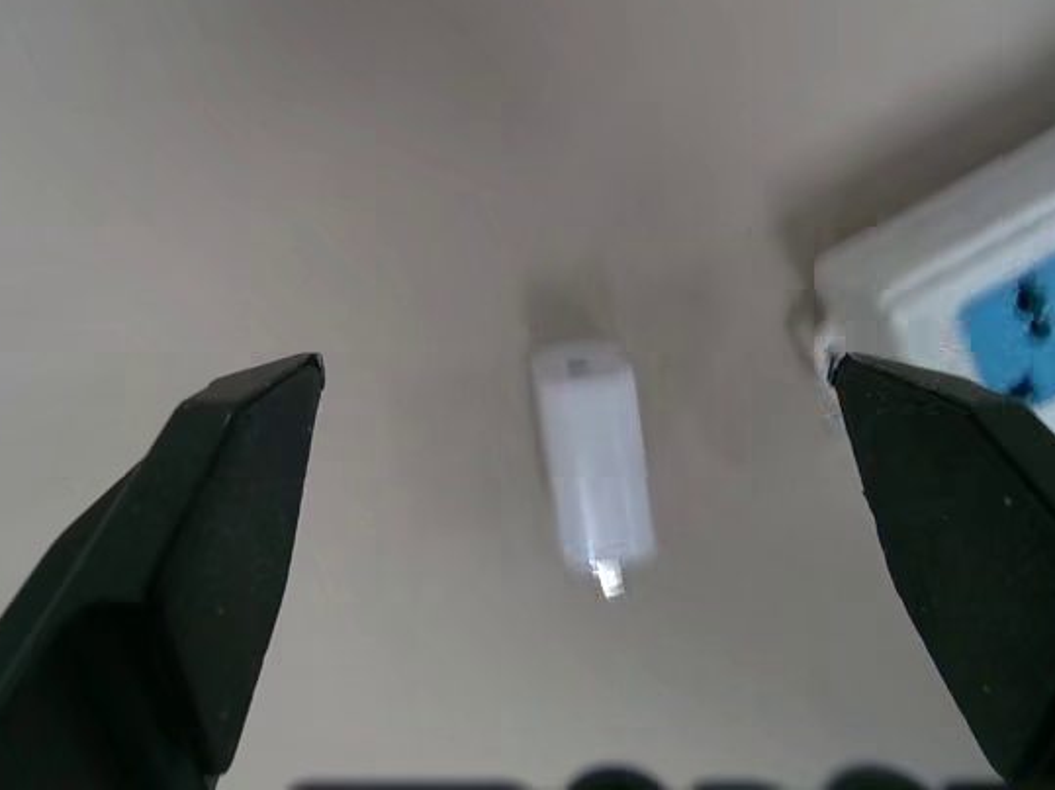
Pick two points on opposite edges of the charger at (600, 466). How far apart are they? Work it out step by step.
True span ≈ 2.3 cm
Edges: (547, 474), (644, 461)
Span in the image = √((644 − 547)² + (474 − 461)²) = 98 px
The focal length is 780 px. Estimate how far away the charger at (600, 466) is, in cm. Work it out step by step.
Distance = focal length × true span / span in the image = 780 × 2.3 / 98 = 18.3 cm
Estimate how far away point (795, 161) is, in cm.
20.3
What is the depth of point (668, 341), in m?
0.209
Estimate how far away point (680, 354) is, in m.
0.210
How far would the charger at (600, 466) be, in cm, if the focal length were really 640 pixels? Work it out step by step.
Distance = focal length × true span / span in the image = 640 × 2.3 / 98 = 15.0 cm
